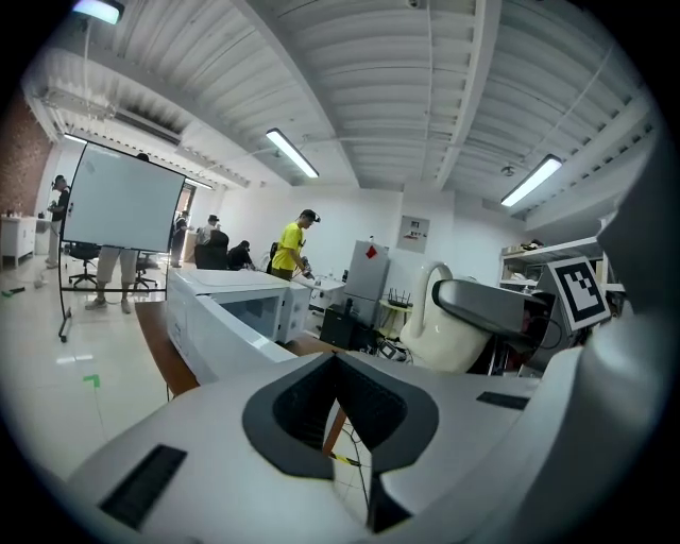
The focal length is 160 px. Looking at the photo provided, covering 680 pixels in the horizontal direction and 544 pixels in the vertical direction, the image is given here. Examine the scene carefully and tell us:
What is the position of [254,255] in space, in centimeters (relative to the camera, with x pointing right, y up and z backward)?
(-215.0, 33.9, -385.1)

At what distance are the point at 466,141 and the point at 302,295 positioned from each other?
2529 mm

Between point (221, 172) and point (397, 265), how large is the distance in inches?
192.65

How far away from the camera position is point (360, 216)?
307.7cm

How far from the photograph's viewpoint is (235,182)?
383.1 centimetres

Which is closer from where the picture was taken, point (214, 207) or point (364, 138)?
point (364, 138)

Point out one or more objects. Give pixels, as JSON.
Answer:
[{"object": "microwave", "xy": [230, 309]}, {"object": "cup", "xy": [449, 334]}]

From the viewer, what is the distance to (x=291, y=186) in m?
3.694

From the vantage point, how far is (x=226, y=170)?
11.321ft

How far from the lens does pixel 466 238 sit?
2438 millimetres

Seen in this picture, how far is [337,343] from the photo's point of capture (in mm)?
2050

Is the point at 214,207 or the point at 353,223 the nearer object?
the point at 353,223

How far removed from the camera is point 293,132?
1996 mm

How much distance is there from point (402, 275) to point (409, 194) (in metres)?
1.489

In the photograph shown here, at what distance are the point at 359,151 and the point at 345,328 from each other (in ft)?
8.967

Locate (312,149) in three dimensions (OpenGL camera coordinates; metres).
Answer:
(-0.437, 2.082, -2.398)

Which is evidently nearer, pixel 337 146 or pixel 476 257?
pixel 337 146

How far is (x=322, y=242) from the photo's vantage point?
10.867 ft
